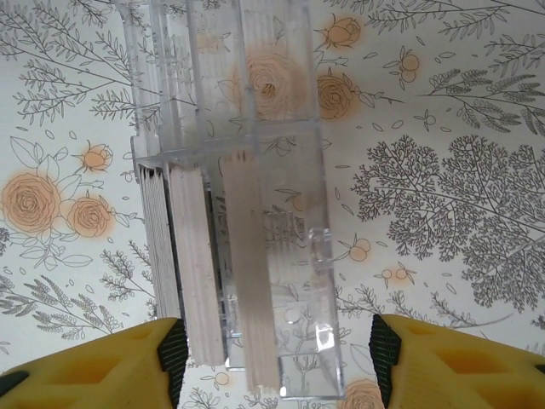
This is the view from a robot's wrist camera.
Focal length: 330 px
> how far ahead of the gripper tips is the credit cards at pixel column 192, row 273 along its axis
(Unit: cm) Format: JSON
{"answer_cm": 4.4}
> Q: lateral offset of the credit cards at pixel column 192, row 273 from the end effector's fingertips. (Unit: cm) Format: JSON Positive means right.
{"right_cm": -3.5}
